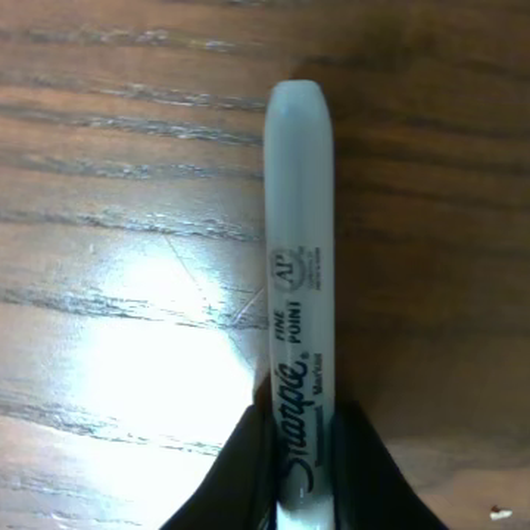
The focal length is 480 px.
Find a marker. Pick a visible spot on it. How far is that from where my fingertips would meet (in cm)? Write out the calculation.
Where the fingertips would meet: at (306, 438), depth ~ 9.5 cm
Marker: at (298, 133), depth ~ 7.3 cm
Ahead = object depth - fingertip depth = 7.3 - 9.5 = -2.2 cm
Right of the fingertips ~ -0.1 cm
Down from the fingertips ~ -5.5 cm
Distance = sqrt(ahead**2 + right**2 + down**2) = sqrt((-2.2)**2 + (-0.1)**2 + (-5.5)**2) = 5.9 cm
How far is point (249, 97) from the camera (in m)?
0.08
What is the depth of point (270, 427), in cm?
8.3
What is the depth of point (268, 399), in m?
0.10
